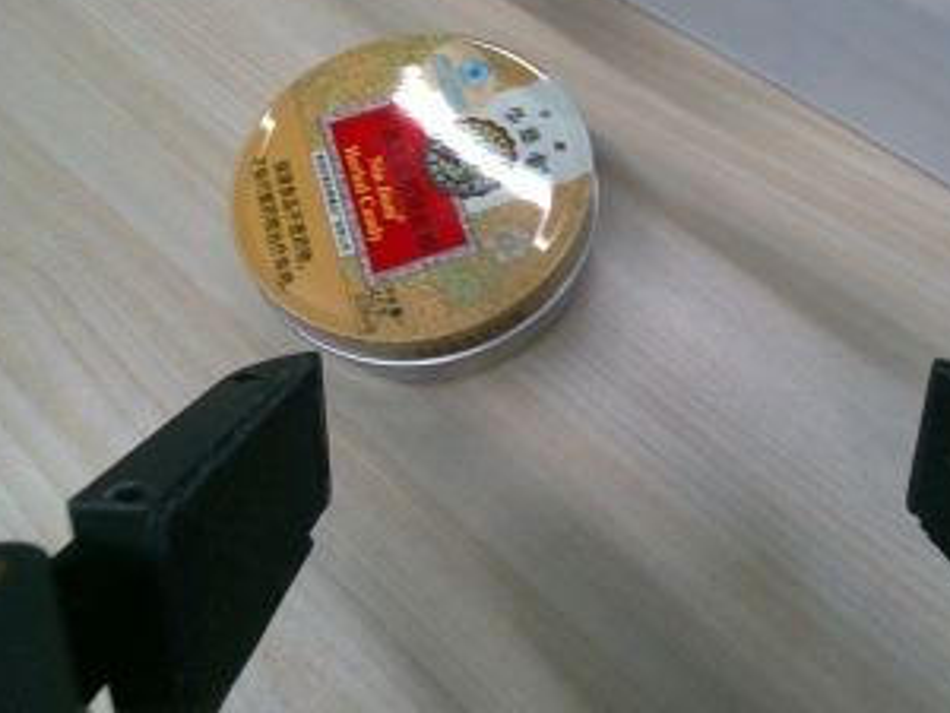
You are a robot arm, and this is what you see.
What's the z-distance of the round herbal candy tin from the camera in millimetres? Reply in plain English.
That's 129 mm.
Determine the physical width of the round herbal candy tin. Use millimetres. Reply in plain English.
I'd say 69 mm.
